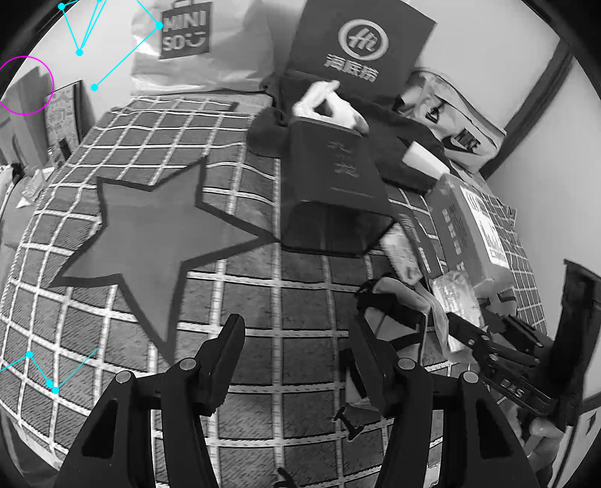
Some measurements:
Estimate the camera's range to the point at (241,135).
24.5 centimetres.
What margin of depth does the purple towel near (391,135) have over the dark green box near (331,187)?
21.5 centimetres.
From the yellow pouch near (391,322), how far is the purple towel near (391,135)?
36.7 centimetres.
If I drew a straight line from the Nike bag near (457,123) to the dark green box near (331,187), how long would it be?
46.8 centimetres.
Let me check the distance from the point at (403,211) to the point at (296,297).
16.6 centimetres.
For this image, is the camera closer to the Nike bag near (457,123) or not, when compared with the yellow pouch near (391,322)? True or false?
False.
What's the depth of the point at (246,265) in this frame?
17.5 centimetres.
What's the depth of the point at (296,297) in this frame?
17.4 centimetres.
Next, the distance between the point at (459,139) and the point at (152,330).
62.8 centimetres.
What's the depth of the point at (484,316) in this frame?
22.5 centimetres.
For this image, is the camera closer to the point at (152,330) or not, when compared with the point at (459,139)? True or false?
True.
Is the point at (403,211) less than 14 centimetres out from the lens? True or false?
False.
